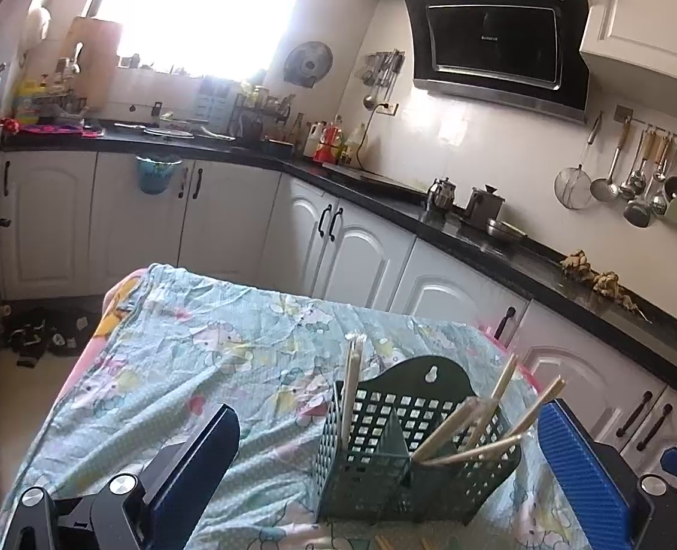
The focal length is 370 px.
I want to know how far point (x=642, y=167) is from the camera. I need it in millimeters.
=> 919 mm
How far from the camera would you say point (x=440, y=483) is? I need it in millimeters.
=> 281 mm
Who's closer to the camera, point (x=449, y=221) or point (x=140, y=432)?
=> Point (x=140, y=432)
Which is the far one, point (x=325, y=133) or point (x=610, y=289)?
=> Point (x=325, y=133)
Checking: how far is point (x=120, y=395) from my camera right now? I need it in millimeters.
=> 355 mm
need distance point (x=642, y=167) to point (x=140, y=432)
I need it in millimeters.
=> 1490 mm
